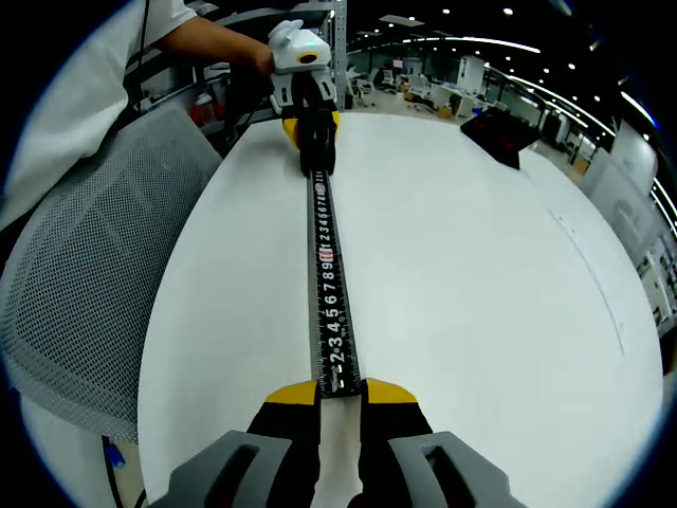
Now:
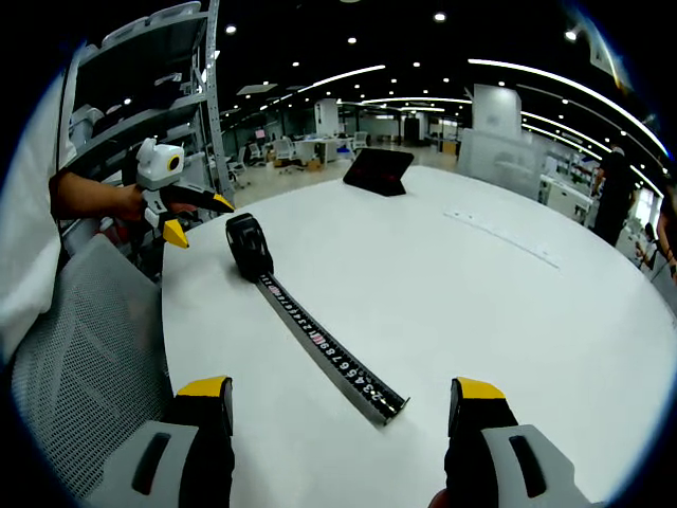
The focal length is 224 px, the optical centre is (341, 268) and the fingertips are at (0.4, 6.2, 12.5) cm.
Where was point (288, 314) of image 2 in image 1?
[314, 216]
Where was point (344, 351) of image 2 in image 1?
[342, 283]
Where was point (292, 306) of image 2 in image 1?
[326, 210]
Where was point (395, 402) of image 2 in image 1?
[350, 379]
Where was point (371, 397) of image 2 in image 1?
[330, 355]
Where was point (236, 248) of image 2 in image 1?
[303, 137]
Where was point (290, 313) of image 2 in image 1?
[317, 216]
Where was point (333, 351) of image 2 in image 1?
[331, 277]
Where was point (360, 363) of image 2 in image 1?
[348, 307]
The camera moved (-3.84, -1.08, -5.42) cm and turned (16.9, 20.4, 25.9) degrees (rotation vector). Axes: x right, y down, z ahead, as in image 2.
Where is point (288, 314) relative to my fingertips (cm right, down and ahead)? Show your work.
In image 1: (314, 216)
Lens distortion: small
Corrected for the turn = (314, 216) rotated by (-16.9, -20.4, -25.9) degrees = (221, 317)
Shift in x = 221 - 288 = -67 px
Pixels from centre = 221 - 341 = -120 px
Depth = (focal length * move right - pixels from centre * move ahead) / shift = (224 * (-3.84) - (-120) * (-5.42)) / (-67) = (-860.16 - 650.4) / (-67) = -1510.56 / (-67) = 22.5 cm
Right of the camera ≈ -5.5 cm
Down from the camera ≈ 4.8 cm
Offset = (right, down, depth) - fingertips = (-5.5, 4.8, 22.5) - (0.4, 6.2, 12.5) = (-5.9, -1.4, 10.0) cm
Between the fingers? no
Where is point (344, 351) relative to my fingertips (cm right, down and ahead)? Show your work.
In image 1: (342, 283)
Lens distortion: small
Corrected for the turn = (342, 283) rotated by (-16.9, -20.4, -25.9) degrees = (282, 371)
Shift in x = 282 - 344 = -62 px
Pixels from centre = 282 - 341 = -59 px
Depth = (focal length * move right - pixels from centre * move ahead) / shift = (224 * (-3.84) - (-59) * (-5.42)) / (-62) = (-860.16 - 319.78) / (-62) = -1179.94 / (-62) = 19.0 cm
Right of the camera ≈ 0.2 cm
Down from the camera ≈ 7.4 cm
Offset = (right, down, depth) - fingertips = (0.2, 7.4, 19.0) - (0.4, 6.2, 12.5) = (-0.2, 1.2, 6.5) cm
Between the fingers? no
